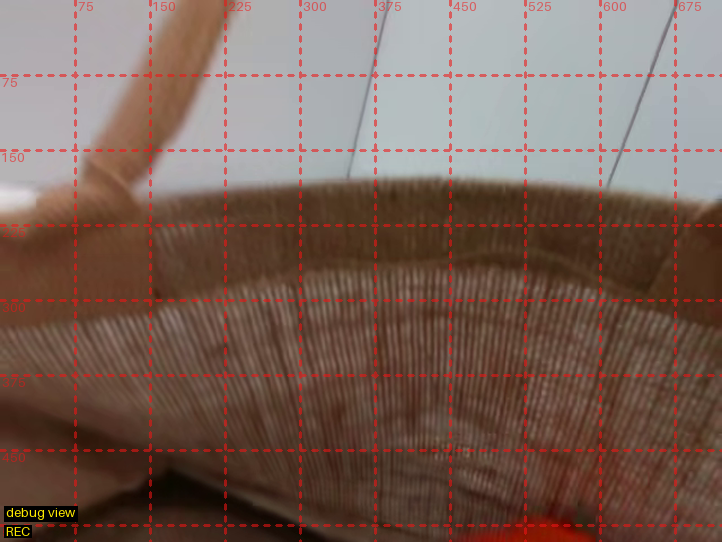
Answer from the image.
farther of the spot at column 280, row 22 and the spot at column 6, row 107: The spot at column 280, row 22.
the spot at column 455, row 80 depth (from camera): 0.757 meters.
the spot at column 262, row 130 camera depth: 0.792 meters.
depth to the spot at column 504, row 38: 0.722 meters.
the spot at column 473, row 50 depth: 0.740 meters.
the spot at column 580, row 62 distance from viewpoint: 0.692 meters.
